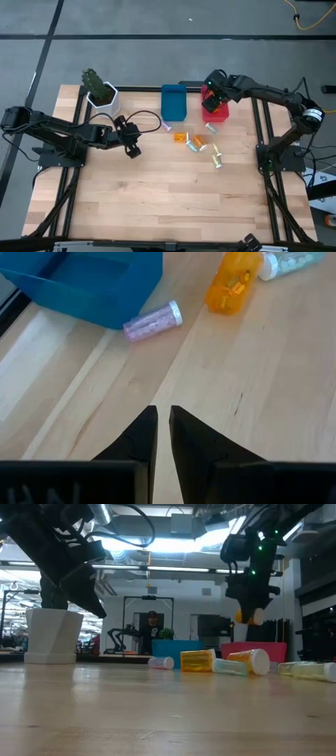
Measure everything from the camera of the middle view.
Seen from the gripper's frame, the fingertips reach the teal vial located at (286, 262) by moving 14.8 cm right, 9.3 cm up and 17.8 cm forward.
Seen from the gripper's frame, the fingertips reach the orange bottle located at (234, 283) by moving 8.6 cm right, 7.0 cm up and 15.8 cm forward.
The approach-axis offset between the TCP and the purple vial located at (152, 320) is 15.5 cm.
